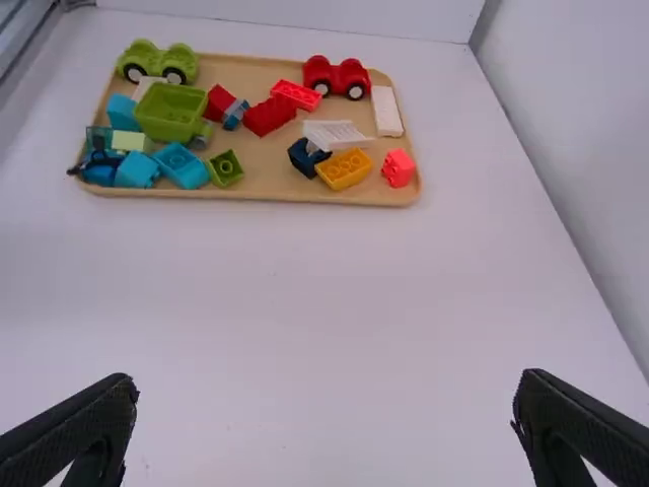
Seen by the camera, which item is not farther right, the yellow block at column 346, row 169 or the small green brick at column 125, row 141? the small green brick
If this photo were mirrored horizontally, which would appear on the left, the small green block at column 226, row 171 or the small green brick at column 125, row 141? the small green block
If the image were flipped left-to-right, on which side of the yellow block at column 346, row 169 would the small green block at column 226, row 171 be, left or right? right
